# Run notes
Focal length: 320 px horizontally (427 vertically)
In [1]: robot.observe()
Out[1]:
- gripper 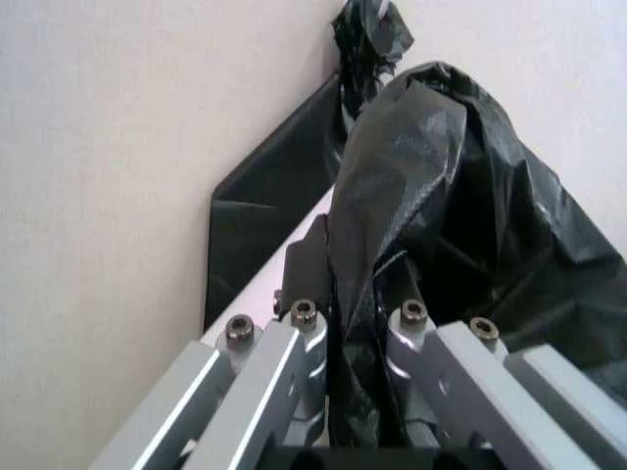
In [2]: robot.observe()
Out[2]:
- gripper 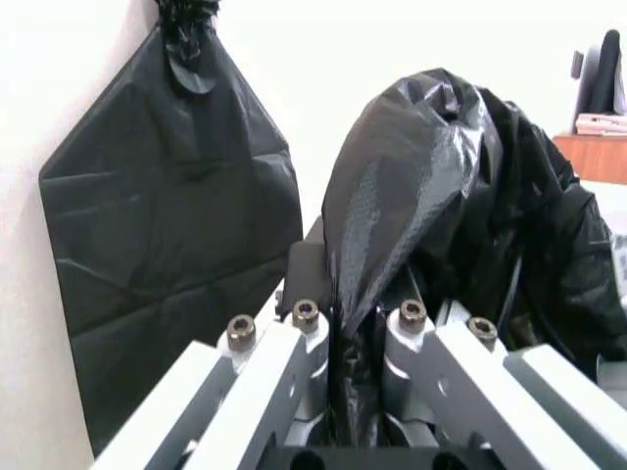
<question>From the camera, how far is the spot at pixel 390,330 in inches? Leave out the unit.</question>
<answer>3.5</answer>
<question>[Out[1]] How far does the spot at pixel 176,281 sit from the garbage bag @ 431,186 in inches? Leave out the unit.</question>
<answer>11.7</answer>
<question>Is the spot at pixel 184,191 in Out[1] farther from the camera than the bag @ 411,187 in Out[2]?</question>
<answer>yep</answer>
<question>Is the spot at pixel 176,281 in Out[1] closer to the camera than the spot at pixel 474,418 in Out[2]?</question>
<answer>nope</answer>
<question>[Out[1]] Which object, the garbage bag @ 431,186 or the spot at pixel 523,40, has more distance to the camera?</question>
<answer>spot at pixel 523,40</answer>
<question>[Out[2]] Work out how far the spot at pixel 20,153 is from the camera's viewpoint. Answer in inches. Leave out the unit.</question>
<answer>11.7</answer>
